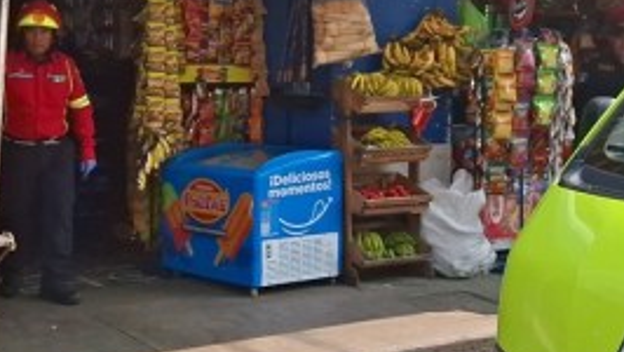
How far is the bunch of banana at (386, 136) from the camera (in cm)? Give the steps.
Edges: (360, 141), (412, 139)
Physical size ≈ 36.7 cm
Size in the image = √((412 - 360)² + (141 - 139)²) = 52 px
Focal length ≈ 1160 px
Distance = focal length × physical size / size in the image = 1160 × 36.7 / 52 = 818.7 cm
